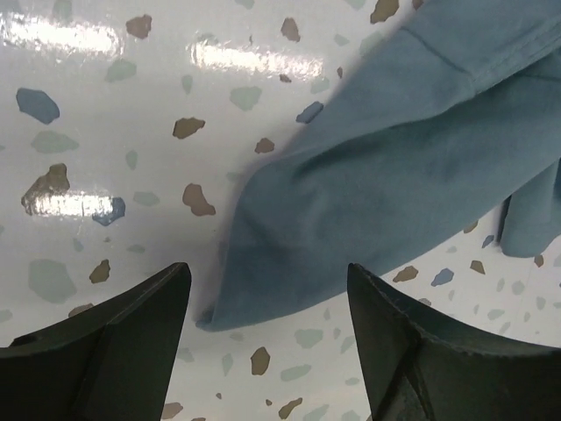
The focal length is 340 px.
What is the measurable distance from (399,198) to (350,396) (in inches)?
6.00

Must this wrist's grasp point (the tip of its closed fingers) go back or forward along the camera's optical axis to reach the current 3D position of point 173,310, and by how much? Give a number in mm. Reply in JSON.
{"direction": "back", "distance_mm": 23}

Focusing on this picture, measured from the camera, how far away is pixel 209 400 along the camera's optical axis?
206 mm

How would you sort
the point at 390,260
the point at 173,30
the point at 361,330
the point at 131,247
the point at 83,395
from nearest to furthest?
the point at 83,395
the point at 361,330
the point at 173,30
the point at 131,247
the point at 390,260

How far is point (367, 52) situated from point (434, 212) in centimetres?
9.0

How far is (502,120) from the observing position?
177mm

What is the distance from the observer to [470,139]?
178 mm

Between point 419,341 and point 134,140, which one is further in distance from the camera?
point 134,140

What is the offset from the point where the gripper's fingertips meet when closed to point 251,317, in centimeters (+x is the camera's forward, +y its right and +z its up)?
(4.1, -1.1, -3.3)

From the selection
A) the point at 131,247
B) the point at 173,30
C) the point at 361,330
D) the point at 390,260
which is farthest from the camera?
the point at 390,260

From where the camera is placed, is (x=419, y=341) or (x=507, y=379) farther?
(x=419, y=341)

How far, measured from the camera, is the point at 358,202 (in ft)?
0.593

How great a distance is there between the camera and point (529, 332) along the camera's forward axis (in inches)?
11.27

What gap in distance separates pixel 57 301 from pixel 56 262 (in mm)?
20

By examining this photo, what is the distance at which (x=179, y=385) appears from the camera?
0.197m

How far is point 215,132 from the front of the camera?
0.163 meters

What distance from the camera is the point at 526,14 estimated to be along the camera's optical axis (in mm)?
162

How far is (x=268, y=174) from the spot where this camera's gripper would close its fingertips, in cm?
5.0

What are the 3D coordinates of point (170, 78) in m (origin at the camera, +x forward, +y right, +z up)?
(0.151, -0.051, 0.060)

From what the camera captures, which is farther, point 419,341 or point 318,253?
point 318,253

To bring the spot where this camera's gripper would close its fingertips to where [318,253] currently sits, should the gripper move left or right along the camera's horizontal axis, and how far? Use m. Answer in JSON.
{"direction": "right", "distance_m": 0.026}

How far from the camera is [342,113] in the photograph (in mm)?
171

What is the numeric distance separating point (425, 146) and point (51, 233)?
0.187 metres

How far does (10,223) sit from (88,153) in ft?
0.149

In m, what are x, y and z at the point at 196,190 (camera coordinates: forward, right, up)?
(0.169, -0.044, 0.011)

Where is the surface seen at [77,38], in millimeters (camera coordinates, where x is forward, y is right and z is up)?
(137, -84, 71)

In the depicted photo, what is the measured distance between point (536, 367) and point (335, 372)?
0.681 ft
